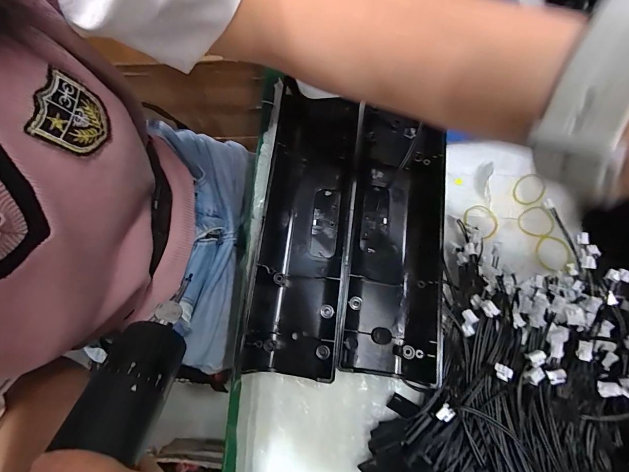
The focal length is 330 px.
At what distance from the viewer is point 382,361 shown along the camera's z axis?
252mm

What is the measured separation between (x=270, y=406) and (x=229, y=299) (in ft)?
0.78

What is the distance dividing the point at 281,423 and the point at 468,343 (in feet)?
0.49

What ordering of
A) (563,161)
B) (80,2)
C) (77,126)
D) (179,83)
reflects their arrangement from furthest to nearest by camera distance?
1. (179,83)
2. (77,126)
3. (80,2)
4. (563,161)

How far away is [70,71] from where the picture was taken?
0.19 metres

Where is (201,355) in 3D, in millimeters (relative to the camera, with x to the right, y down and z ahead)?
(-160, 170, 464)

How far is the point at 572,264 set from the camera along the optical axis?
0.28 metres

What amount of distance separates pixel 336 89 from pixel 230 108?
2.072 feet

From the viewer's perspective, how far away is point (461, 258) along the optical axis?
0.27 meters

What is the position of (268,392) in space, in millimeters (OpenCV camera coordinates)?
(-35, 120, 253)

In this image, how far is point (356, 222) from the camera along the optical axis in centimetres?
28.4

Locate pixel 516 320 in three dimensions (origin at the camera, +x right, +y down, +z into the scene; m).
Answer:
(0.131, 0.055, 0.219)

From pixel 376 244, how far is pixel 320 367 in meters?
0.11

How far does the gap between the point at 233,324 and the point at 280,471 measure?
0.24 metres

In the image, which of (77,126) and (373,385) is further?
(373,385)

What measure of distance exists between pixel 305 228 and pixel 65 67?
7.54 inches

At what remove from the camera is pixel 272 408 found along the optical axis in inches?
9.86

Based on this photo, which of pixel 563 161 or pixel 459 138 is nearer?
pixel 563 161

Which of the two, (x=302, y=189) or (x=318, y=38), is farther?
(x=302, y=189)

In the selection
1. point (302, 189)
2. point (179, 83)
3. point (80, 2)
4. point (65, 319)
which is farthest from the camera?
point (179, 83)

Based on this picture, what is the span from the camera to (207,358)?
46.9cm

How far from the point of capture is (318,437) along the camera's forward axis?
0.797 ft

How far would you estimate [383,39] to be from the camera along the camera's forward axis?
149 mm
